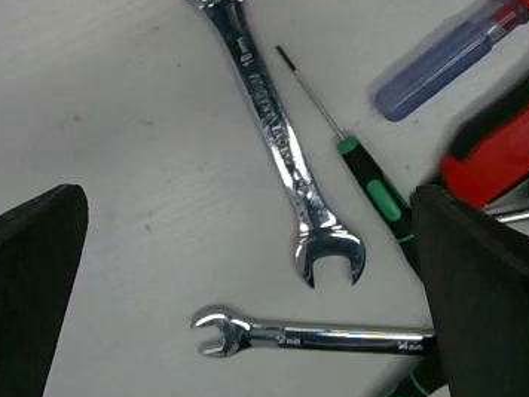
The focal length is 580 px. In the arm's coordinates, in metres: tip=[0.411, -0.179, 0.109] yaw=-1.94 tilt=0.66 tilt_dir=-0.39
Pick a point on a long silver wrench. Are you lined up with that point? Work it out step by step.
Long silver wrench: at (263, 109)
Where the gripper would land if lowered straight down: (254, 122)
Error right in the image: about 0.003 m
Error up in the image: about 0.006 m
Image right, in the arm's axes = (cos(yaw), sin(yaw)) = (cos(-1.94), sin(-1.94)) = (-0.361, -0.933)
Image up, in the arm's axes = (-sin(yaw), cos(yaw)) = (0.933, -0.361)
Move = error right * image right + error up * image up = 0.003 * (-0.361, -0.933) + 0.006 * (0.933, -0.361) = (0.005, -0.005) m
Goal = tip + move = (0.411, -0.179) + (0.005, -0.005) = (0.416, -0.184) m
Distance to move = sqrt(0.005^2 + (-0.005)^2) = 0.007 m
Lined up (within 0.02 m)? 0.007 < 0.02, so yes
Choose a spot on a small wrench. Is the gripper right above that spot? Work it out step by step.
Small wrench: at (303, 335)
Where the gripper would land if lowered straight down: (254, 122)
Error right in the image: about 0.021 m
Error up in the image: about -0.102 m
Image right, in the arm's axes = (cos(yaw), sin(yaw)) = (cos(-1.94), sin(-1.94)) = (-0.361, -0.933)
Image up, in the arm's axes = (-sin(yaw), cos(yaw)) = (0.933, -0.361)
Move = error right * image right + error up * image up = 0.021 * (-0.361, -0.933) + (-0.102) * (0.933, -0.361) = (-0.103, 0.017) m
Goal = tip + move = (0.411, -0.179) + (-0.103, 0.017) = (0.308, -0.162) m
Distance to move = sqrt((-0.103)^2 + 0.017^2) = 0.104 m
Lined up (within 0.02 m)? 0.104 >= 0.02, so no
